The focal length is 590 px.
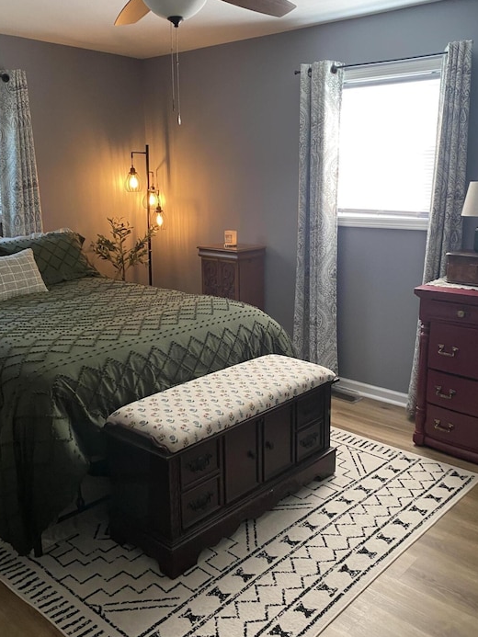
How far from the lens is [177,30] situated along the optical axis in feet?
13.6

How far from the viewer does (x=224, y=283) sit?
14.5 feet

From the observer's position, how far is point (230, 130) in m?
4.55

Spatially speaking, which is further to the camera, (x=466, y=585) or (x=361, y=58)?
(x=361, y=58)

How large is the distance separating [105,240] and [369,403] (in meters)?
2.46

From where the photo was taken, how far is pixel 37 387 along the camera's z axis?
221 cm

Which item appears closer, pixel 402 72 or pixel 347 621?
pixel 347 621

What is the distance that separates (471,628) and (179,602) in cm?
99

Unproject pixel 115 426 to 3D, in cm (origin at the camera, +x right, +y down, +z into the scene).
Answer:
(-48, 41, 227)

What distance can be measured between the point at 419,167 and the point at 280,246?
1176 mm

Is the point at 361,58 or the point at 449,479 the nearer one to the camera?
the point at 449,479

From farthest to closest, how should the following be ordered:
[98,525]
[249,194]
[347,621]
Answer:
1. [249,194]
2. [98,525]
3. [347,621]

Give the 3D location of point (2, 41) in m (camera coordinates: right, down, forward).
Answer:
(-1.68, -1.97, 4.16)

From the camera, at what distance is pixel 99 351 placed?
2.45m

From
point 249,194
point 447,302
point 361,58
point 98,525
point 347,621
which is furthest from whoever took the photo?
point 249,194

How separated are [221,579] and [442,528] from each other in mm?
980

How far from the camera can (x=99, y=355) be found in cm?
243

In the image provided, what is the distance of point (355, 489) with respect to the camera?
2.83m

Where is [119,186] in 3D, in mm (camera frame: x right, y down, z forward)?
(-1043, -1152, 5101)

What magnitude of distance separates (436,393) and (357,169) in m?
1.62

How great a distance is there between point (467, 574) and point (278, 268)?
2.65m

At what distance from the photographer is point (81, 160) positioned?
4767mm

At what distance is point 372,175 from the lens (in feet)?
12.6
